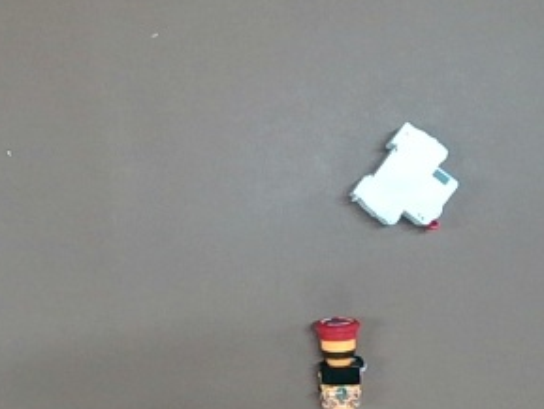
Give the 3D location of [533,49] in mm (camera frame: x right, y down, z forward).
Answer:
(224, -132, 653)

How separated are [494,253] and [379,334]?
122 millimetres

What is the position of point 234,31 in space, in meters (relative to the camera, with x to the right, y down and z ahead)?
(-0.034, -0.151, 0.650)

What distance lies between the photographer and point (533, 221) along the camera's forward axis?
0.648 meters

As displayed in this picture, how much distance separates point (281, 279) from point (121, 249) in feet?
0.475

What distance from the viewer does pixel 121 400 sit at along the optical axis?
0.637 metres

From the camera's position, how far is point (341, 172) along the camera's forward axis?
64.7 cm

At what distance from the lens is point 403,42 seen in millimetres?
652

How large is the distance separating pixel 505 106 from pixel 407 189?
0.120 m

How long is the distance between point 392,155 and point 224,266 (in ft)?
0.565

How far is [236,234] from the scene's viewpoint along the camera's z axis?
2.113 ft

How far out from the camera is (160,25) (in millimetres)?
649

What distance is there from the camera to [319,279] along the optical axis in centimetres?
64.4

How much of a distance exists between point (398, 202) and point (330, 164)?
7.0cm

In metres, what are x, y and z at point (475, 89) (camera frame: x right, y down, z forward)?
(0.175, -0.098, 0.651)

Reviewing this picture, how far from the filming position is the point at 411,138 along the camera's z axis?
61.7 centimetres

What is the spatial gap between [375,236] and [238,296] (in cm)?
13.1

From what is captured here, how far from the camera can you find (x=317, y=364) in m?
0.641
